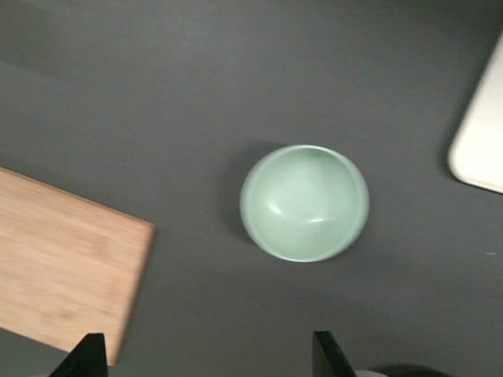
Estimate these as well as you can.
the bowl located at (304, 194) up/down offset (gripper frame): up: 7.0cm
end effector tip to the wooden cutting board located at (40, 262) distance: 41.9cm
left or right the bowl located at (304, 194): right
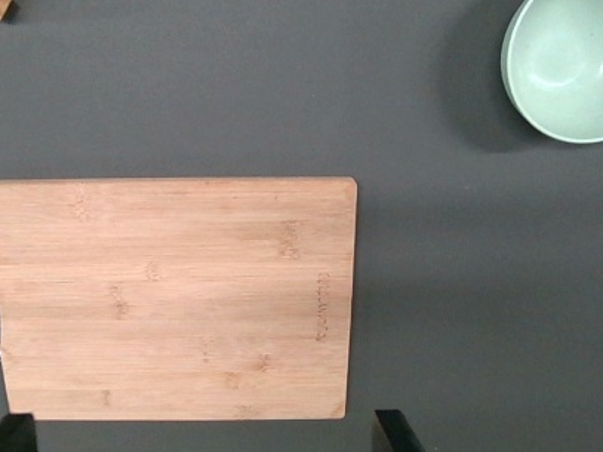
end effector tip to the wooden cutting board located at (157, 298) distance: 36.5cm
